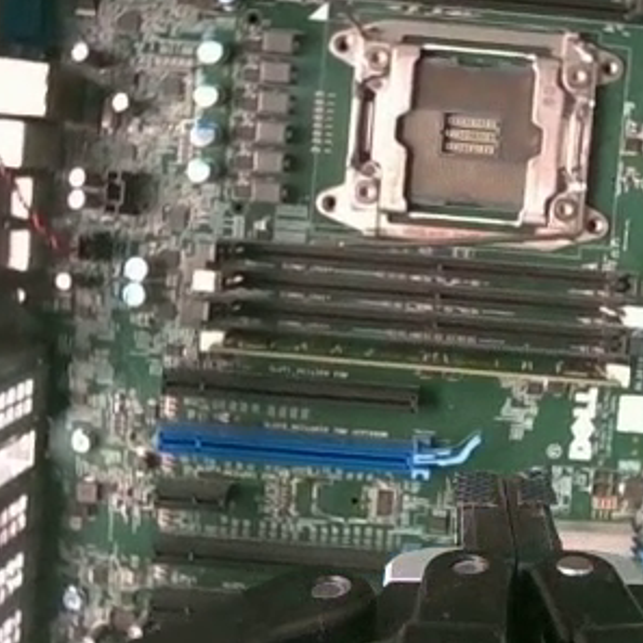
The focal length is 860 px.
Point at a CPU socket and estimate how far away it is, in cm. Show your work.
Position in the image: (470, 120)
Endpoints: (351, 126), (590, 145)
Span in pixels = sqrt((590 - 351)**2 + (145 - 126)**2) = 240 px
True span ~ 8.5 cm
Distance from the camera = focal length * true span / span in pixels = 860 * 8.5 / 240 = 30.5 cm
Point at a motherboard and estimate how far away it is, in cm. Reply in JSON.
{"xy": [434, 202], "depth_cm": 30.5}
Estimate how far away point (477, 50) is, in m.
0.300
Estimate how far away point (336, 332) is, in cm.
30.8
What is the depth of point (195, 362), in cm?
30.9
